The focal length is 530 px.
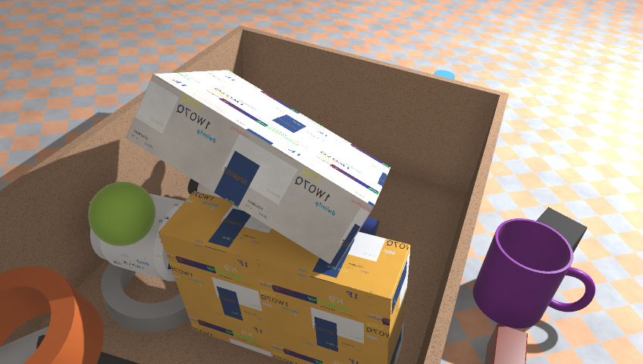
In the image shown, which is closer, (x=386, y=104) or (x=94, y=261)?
(x=94, y=261)

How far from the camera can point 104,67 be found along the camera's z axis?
3.289ft

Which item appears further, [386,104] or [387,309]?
[386,104]

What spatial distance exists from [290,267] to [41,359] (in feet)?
0.632

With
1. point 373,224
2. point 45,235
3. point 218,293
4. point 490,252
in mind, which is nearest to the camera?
point 218,293

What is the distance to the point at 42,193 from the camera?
0.505 metres

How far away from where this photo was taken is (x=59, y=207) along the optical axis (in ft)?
1.745

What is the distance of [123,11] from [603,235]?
1.077m

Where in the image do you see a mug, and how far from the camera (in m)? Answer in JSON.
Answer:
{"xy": [523, 286], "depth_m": 0.569}

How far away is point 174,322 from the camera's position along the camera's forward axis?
0.564 m

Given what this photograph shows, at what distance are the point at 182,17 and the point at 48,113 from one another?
1.501ft

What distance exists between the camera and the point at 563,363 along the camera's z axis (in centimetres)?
57.9

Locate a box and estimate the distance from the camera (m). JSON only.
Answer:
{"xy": [286, 287], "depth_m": 0.445}

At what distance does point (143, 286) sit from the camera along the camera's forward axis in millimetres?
609

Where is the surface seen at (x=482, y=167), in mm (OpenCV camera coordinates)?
(171, -15, 560)

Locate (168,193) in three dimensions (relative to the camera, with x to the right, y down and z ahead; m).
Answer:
(-0.210, 0.016, 0.726)

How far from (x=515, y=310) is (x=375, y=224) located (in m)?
0.193

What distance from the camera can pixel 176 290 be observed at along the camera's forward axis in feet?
1.994

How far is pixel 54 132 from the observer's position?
83.0 centimetres
